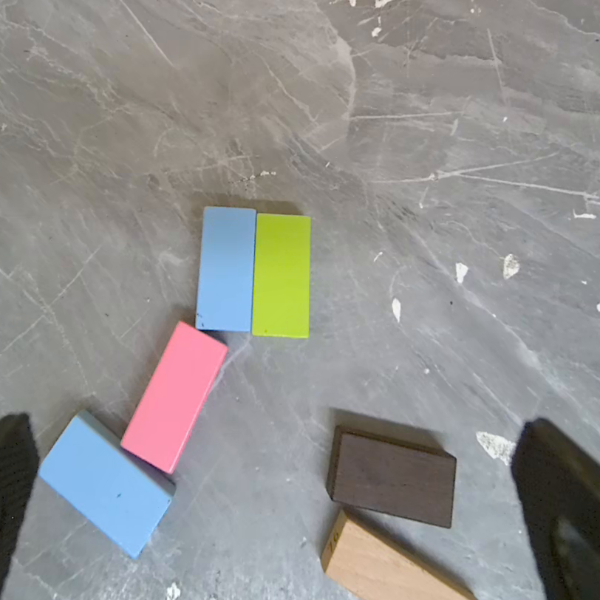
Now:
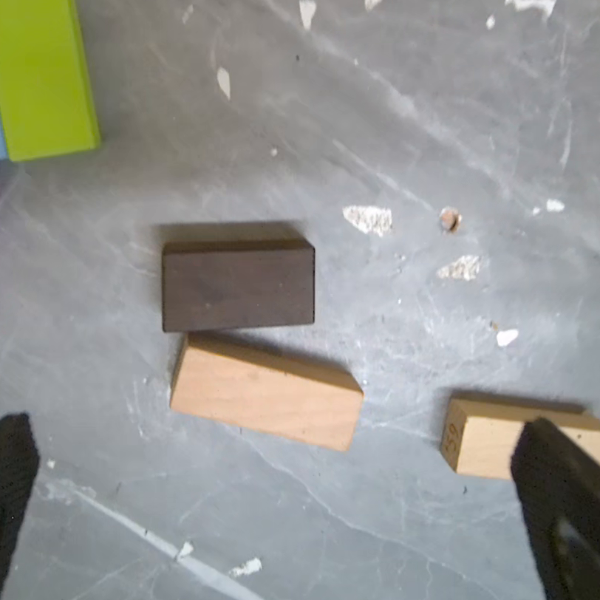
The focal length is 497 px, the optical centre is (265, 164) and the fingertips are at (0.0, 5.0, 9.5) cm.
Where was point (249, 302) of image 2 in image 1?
[401, 493]
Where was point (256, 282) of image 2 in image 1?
[408, 477]
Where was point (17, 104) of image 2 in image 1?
[264, 297]
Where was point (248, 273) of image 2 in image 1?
[403, 467]
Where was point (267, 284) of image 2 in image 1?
[416, 481]
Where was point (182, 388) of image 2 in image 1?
[337, 557]
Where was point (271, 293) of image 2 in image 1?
[419, 490]
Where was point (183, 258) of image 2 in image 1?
[355, 439]
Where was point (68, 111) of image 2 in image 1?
[295, 309]
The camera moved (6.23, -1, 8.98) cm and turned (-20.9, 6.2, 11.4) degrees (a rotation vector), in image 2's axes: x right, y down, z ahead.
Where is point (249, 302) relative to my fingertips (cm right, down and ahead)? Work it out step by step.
Same point in image 1: (401, 493)
Lens distortion: small
With the camera's turn undone = (401, 493) rotated by (20.9, -6.2, -11.4) degrees = (366, 250)
Parallax in x = 366 - 249 = 117 px
Pixels from centre = 366 - 265 = 101 px
Depth = (focal length * move right - pixels from centre * move ahead) / parallax = (497 * 6.23 - 101 * 8.98) / 117 = (3096.31 - 906.98) / 117 = 2189.33 / 117 = 18.7 cm
Right of the camera ~ -0.6 cm
Down from the camera ~ 4.9 cm
Offset = (right, down, depth) - fingertips = (-0.6, 4.9, 18.7) - (0.0, 5.0, 9.5) = (-0.6, -0.1, 9.2) cm
If I closed now, would that point be between the fingertips? no
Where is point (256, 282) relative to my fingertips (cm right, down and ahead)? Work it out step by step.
Same point in image 1: (408, 477)
Lens distortion: small
With the camera's turn undone = (408, 477) rotated by (20.9, -6.2, -11.4) degrees = (370, 237)
Parallax in x = 370 - 256 = 114 px
Pixels from centre = 370 - 265 = 105 px
Depth = (focal length * move right - pixels from centre * move ahead) / parallax = (497 * 6.23 - 105 * 8.98) / 114 = (3096.31 - 942.9) / 114 = 2153.41 / 114 = 18.9 cm
Right of the camera ~ -0.3 cm
Down from the camera ~ 4.2 cm
Offset = (right, down, depth) - fingertips = (-0.3, 4.2, 18.9) - (0.0, 5.0, 9.5) = (-0.3, -0.8, 9.4) cm
If I closed now, would that point be between the fingertips? no
